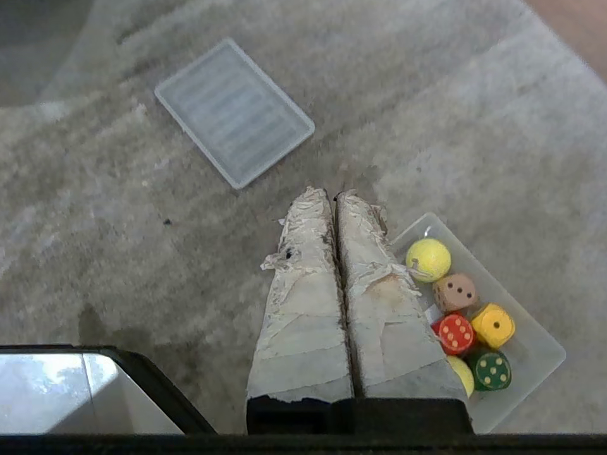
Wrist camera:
[request] ok so the surface at (432, 230) and the surface at (60, 39), which one is further away from the camera in this shot
Answer in a sentence.
[reply] The surface at (60, 39) is farther.
[request] Range to the surface at (496, 91)? No need to be exact. Tell me briefly.
[reply] 29 inches or so.
[request] Is the surface at (196, 34) farther from the camera than the surface at (206, 280), or is it the other way around? Tell me briefly.
[reply] The surface at (196, 34).
[request] Guess how far the surface at (533, 279) is from the lens. No need to be exact. Answer in a sentence.
[reply] That's 25 inches.
[request] Based on this photo, what's the distance between the surface at (496, 91) and the surface at (206, 280)? No need to be exact. Answer in a sentence.
[reply] They're about 24 inches apart.
[request] From the camera, how far is the surface at (570, 335)? No need to be exact. Tell me briefly.
[reply] About 24 inches from the camera.
[request] Distance from the surface at (533, 279) to the surface at (570, 335)? No need to be exact. Tell me briefly.
[reply] Somewhere around 4 inches.
